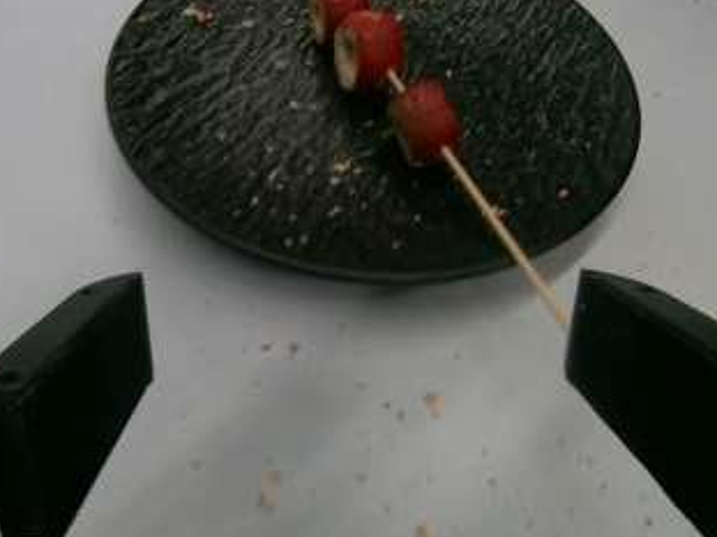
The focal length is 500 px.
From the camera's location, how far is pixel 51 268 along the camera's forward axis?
0.16 m

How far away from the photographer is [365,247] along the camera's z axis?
15.9cm

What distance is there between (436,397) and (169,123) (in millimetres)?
134

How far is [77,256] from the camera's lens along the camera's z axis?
16.6cm

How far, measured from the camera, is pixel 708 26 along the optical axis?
0.899 feet

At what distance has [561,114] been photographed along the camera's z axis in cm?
20.5

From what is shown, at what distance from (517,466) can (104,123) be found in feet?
0.65

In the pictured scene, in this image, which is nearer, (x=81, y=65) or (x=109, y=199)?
(x=109, y=199)

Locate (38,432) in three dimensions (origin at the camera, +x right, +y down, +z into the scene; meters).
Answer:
(-0.040, 0.020, 0.058)

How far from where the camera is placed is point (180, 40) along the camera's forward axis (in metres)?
0.20

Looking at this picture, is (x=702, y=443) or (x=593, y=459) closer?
(x=702, y=443)

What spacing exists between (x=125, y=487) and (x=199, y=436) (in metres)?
0.02

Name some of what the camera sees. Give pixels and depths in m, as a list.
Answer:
- skewer (496, 227): 0.162 m
- plate (199, 139): 0.179 m

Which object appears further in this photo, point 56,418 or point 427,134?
point 427,134

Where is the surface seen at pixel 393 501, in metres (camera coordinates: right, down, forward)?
(0.009, 0.064, 0.140)

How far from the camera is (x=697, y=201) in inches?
8.27

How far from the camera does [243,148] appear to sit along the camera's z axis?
0.18m

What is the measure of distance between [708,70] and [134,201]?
270mm
